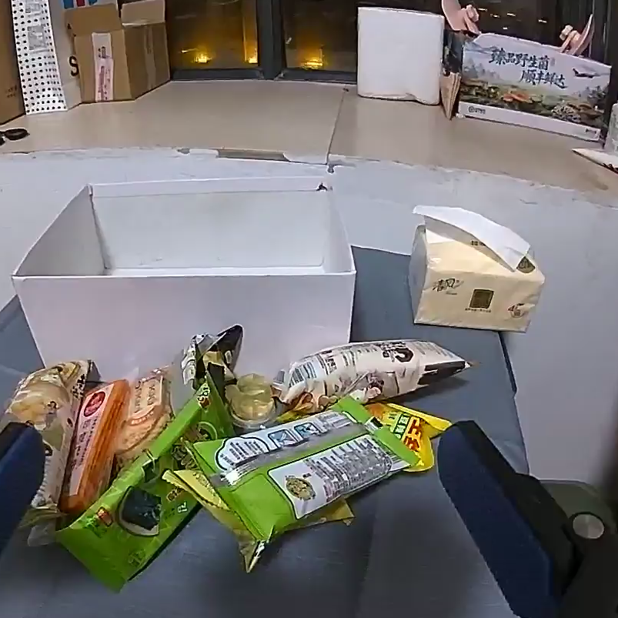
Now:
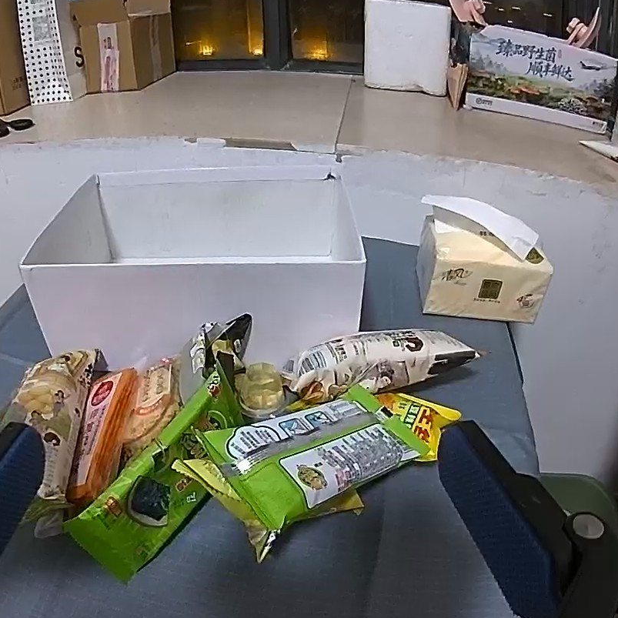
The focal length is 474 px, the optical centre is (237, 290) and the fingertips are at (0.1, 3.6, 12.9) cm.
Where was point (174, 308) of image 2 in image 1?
[165, 319]
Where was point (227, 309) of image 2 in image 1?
[218, 320]
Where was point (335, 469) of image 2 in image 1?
[323, 479]
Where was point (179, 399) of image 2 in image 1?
[170, 410]
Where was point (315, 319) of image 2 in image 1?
[305, 330]
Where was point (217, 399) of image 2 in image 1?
[207, 410]
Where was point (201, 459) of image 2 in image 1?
[191, 469]
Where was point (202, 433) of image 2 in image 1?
[192, 444]
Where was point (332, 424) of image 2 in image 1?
[321, 435]
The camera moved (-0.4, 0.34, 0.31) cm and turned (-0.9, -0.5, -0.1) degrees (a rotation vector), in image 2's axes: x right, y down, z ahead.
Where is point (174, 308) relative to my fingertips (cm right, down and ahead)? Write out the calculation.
In image 1: (165, 319)
Lens distortion: small
Corrected for the turn = (165, 319) rotated by (0.9, 0.5, 0.1) degrees = (169, 311)
Parallax in x = 169 - 174 = -5 px, too small to triangulate
Estimated depth ≈ 38.0 cm
Right of the camera = (x - centre x) · depth / focal length = (174 - 237) · 38.0 / 474 = -5.1 cm
Down from the camera = (y - centre y) · depth / focal length = (308 - 290) · 38.0 / 474 = 1.4 cm
From the fingertips = (right, down, depth) - fingertips = (-5.1, 1.4, 38.0) - (0.1, 3.6, 12.9) = (-5.2, -2.2, 25.1) cm
Between the fingers? no
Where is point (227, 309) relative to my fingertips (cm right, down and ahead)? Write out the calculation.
In image 1: (218, 320)
Lens distortion: small
Corrected for the turn = (218, 320) rotated by (0.9, 0.5, 0.1) degrees = (222, 312)
Parallax in x = 222 - 227 = -5 px, too small to triangulate
Estimated depth ≈ 37.8 cm
Right of the camera = (x - centre x) · depth / focal length = (227 - 237) · 37.8 / 474 = -0.8 cm
Down from the camera = (y - centre y) · depth / focal length = (309 - 290) · 37.8 / 474 = 1.5 cm
From the fingertips = (right, down, depth) - fingertips = (-0.8, 1.5, 37.8) - (0.1, 3.6, 12.9) = (-0.9, -2.1, 24.9) cm
Between the fingers? no
